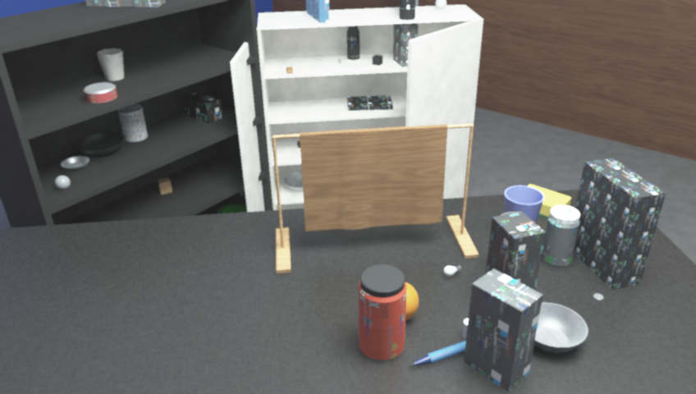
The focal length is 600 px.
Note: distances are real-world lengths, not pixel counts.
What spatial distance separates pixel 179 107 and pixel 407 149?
4.015ft

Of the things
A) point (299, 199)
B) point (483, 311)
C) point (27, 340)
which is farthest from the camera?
point (299, 199)

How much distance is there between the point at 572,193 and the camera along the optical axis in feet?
5.061

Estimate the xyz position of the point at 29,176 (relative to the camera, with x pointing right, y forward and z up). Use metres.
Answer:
(-0.822, 1.561, 0.052)

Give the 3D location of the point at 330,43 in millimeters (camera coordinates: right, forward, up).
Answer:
(-73, 2489, 634)

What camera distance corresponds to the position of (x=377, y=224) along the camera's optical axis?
1.315m

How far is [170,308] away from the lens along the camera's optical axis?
1.177 meters

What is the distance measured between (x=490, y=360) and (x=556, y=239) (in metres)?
0.365

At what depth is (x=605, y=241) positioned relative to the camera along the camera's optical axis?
1.201m

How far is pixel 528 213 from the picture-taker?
1292mm

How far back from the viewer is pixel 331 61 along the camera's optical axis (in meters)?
2.456

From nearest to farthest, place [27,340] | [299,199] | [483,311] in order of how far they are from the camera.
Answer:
[483,311], [27,340], [299,199]

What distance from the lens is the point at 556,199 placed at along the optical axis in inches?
56.73

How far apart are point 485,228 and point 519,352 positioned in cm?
48.8

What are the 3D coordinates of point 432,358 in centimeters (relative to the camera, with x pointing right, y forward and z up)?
(14.5, 103.2, -27.5)

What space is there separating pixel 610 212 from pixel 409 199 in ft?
1.300

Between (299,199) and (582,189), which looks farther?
(299,199)

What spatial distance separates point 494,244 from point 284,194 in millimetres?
1616

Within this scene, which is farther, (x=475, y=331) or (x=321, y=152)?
(x=321, y=152)

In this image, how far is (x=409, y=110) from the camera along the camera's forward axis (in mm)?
2142

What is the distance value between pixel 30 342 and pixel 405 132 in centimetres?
80.7

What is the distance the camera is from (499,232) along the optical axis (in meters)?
1.097
